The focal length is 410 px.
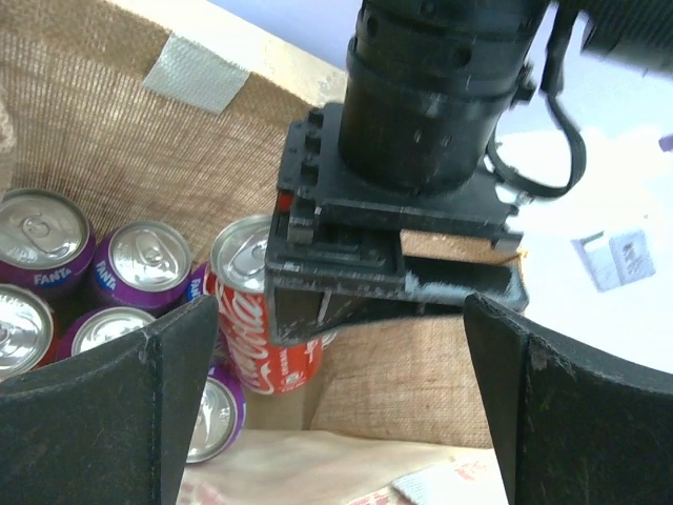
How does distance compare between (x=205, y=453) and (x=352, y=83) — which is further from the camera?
(x=205, y=453)

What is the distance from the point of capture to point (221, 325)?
0.749ft

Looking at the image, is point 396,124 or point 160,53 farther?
point 160,53

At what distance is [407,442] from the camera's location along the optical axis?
12.06 inches

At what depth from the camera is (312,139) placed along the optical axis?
0.549 feet

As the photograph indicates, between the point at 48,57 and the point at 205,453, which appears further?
the point at 205,453

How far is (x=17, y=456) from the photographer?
6.0cm

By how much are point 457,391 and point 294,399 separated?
19.7cm

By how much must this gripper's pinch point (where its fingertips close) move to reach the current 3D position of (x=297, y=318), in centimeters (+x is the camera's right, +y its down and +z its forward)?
(-2.0, 1.1, 3.7)

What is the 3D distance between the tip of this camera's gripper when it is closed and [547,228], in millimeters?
82

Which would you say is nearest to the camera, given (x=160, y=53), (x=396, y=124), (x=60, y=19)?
(x=396, y=124)

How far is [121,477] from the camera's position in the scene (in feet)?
0.280

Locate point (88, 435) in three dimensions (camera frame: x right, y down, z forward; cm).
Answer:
(-4.7, 3.2, 7.5)

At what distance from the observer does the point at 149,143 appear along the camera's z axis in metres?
0.230

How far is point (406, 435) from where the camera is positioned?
12.56 inches

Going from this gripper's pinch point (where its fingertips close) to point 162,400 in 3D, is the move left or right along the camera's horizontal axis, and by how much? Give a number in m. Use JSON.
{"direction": "left", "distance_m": 0.045}

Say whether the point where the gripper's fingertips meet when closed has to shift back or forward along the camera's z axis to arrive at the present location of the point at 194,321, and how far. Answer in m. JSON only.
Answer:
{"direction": "back", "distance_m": 0.023}

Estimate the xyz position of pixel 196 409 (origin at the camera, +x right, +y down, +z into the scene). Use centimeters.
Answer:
(-4.6, 4.7, 12.7)

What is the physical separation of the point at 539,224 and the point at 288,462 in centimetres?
23.2

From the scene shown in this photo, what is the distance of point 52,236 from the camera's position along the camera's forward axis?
0.253 meters

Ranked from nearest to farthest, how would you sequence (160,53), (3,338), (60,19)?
(60,19), (160,53), (3,338)

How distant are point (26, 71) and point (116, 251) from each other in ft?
0.407

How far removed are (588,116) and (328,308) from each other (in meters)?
0.650

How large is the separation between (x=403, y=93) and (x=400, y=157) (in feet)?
0.073

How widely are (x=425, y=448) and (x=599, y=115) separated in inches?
23.47

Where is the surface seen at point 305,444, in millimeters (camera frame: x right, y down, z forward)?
(-32, 156, 344)

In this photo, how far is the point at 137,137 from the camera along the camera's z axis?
0.223m
